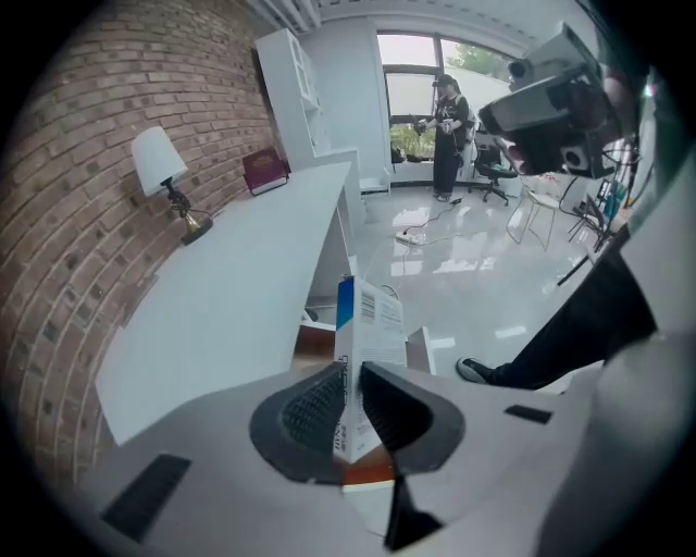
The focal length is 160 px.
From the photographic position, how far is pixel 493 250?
113.5 cm

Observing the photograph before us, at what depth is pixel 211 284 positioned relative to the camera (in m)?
0.235

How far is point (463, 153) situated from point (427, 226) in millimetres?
1088

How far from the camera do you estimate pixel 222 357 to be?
0.145 meters

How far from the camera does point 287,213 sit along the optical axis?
1.228ft

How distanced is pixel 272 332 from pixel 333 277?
0.826 metres

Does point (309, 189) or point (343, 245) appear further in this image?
point (343, 245)

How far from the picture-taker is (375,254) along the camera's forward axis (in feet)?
4.339

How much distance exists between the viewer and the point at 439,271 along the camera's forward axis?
1100 mm

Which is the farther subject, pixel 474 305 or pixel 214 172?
pixel 474 305

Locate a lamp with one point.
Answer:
[163, 174]

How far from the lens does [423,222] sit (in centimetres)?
153.1

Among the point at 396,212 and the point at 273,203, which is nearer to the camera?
the point at 273,203

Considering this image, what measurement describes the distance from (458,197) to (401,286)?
5.736ft

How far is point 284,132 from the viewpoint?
0.989 m

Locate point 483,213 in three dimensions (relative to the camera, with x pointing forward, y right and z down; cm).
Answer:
(150.1, 154.5, -74.5)

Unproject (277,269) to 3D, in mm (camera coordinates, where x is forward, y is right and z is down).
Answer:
(231, -107, -13)

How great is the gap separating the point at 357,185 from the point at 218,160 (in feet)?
3.524
